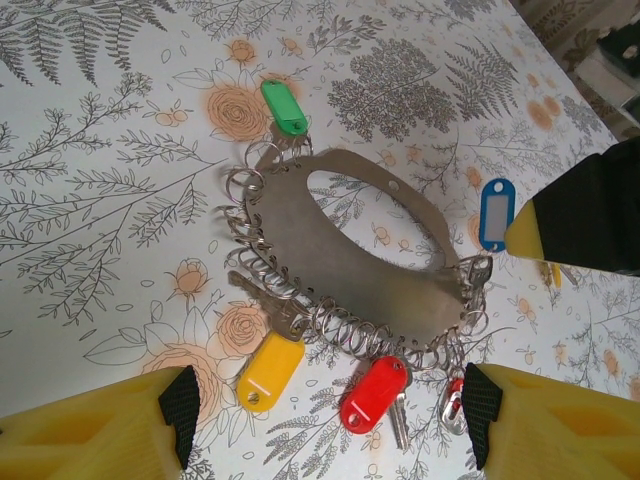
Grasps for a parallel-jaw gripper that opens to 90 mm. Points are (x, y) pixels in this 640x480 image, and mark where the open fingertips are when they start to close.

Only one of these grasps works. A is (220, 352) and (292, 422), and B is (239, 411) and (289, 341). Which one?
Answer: A

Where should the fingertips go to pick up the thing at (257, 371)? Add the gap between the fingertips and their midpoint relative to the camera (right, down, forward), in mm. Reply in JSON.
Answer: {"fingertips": [[235, 344], [302, 393]], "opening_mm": 45, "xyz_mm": [-29, 68, 206]}

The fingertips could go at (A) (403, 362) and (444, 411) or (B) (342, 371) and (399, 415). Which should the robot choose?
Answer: B

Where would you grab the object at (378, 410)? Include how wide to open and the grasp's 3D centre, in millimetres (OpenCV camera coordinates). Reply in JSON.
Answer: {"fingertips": [[345, 365], [394, 420]], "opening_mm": 43, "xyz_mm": [27, 88, 225]}

